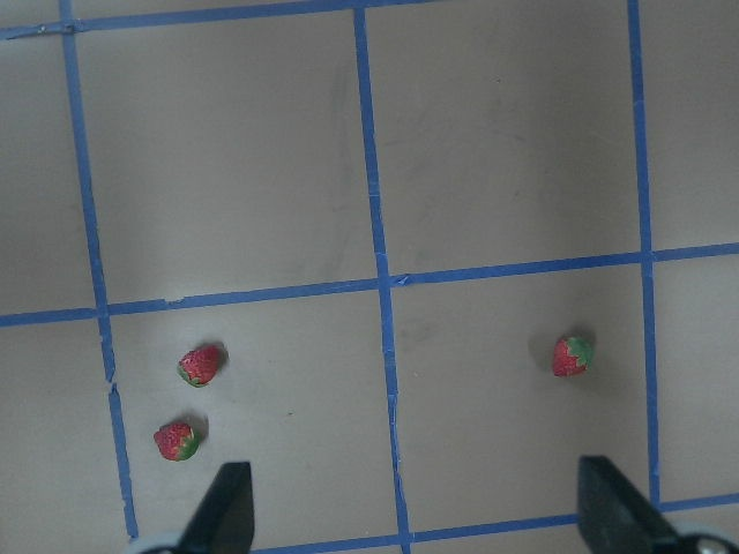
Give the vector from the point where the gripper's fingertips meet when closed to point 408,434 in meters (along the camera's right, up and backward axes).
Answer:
(0.021, -0.084, -0.326)

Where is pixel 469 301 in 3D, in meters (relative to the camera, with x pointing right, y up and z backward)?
(0.088, -0.021, -0.478)

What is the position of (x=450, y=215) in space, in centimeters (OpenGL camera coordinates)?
(7.0, 5.6, -47.1)

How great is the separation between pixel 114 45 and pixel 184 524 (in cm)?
42.2

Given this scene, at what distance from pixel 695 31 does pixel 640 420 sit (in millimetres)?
350

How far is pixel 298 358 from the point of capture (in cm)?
47.6

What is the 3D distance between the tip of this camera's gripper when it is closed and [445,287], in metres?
0.324

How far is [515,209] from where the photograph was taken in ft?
1.551

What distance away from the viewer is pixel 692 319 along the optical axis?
48.9cm

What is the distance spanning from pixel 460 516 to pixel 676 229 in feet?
1.073

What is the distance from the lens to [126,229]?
45.9cm

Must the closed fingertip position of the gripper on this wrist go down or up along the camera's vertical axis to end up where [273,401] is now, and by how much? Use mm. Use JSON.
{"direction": "down", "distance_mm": 51}

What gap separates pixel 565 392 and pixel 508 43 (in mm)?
314

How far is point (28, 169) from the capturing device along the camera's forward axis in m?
0.451

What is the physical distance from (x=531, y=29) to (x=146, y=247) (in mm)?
380

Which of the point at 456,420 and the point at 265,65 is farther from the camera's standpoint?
the point at 456,420

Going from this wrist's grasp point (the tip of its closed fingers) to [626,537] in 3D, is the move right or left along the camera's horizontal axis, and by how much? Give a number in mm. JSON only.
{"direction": "right", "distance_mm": 44}

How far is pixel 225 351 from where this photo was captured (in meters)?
0.473

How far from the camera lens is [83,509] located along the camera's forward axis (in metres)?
0.478

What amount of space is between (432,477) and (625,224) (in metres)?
0.287

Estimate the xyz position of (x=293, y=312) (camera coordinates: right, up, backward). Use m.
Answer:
(-0.068, -0.029, -0.472)

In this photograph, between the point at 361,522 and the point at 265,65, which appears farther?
the point at 361,522

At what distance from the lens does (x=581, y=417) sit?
49.3 cm

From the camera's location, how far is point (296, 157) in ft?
1.509
